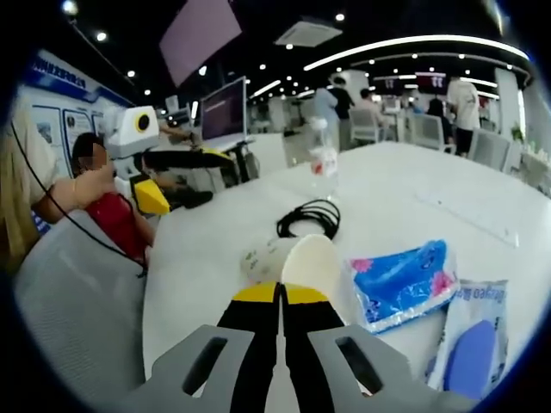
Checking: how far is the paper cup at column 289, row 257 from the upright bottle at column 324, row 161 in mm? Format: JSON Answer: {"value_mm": 274}
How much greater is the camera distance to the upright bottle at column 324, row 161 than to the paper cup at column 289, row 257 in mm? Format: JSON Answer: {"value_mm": 228}
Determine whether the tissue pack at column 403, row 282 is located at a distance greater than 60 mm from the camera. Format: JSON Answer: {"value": true}
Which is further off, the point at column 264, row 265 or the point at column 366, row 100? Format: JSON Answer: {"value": "point at column 366, row 100"}
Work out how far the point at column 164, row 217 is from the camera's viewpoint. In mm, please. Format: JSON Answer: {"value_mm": 489}
